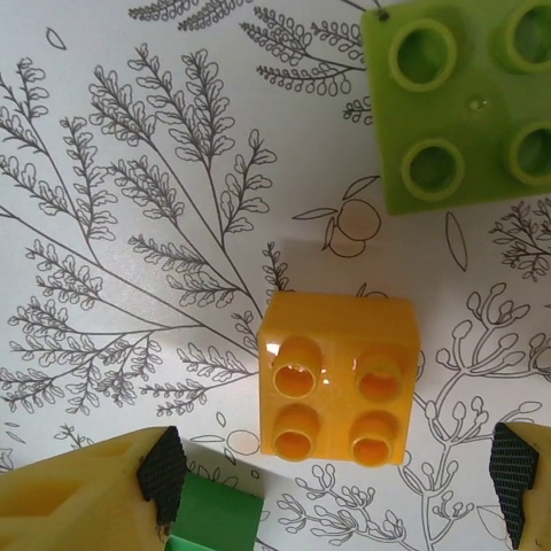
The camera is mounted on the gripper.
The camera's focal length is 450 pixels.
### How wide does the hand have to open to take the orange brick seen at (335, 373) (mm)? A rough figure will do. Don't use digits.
thirty-one millimetres

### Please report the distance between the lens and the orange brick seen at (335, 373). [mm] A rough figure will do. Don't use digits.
eighty-nine millimetres

